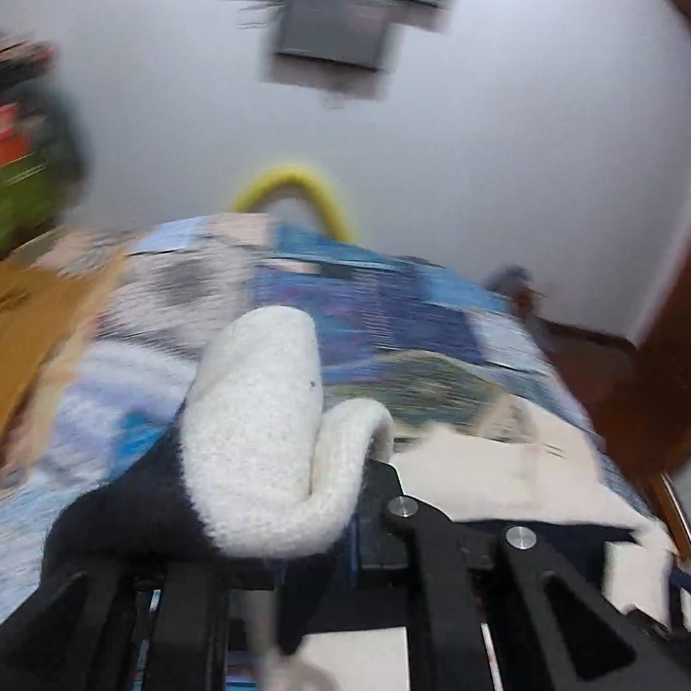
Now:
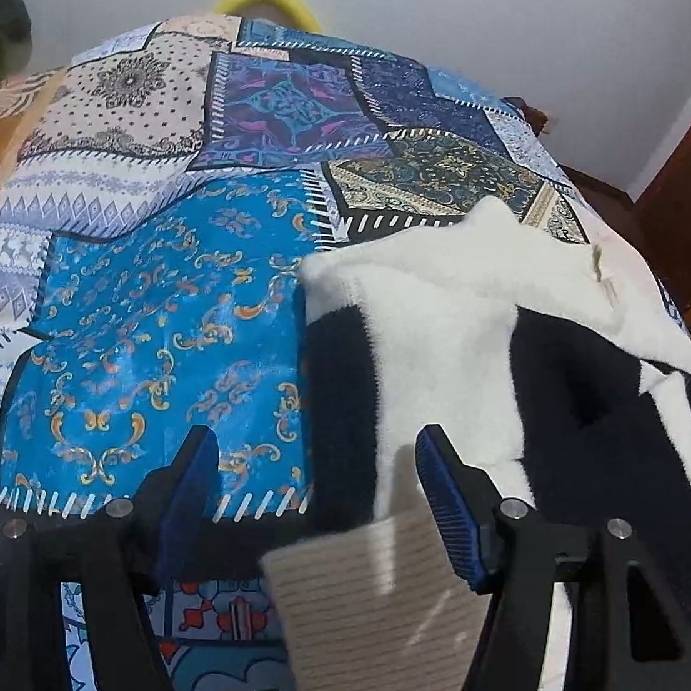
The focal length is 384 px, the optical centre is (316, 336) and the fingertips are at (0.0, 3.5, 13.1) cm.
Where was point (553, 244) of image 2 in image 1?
[486, 452]
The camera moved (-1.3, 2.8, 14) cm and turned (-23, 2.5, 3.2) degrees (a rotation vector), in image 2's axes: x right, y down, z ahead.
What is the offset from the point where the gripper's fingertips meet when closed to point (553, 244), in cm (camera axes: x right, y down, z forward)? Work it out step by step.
In image 1: (486, 452)
Lens distortion: too large to triangulate
Depth by eye ≈ 23.8 cm
Right of the camera ≈ 17.4 cm
Down from the camera ≈ -6.7 cm
Offset = (right, down, depth) − fingertips = (17.4, -6.7, 23.8) − (0.0, 3.5, 13.1) = (17.4, -10.2, 10.7) cm
Between the fingers? no
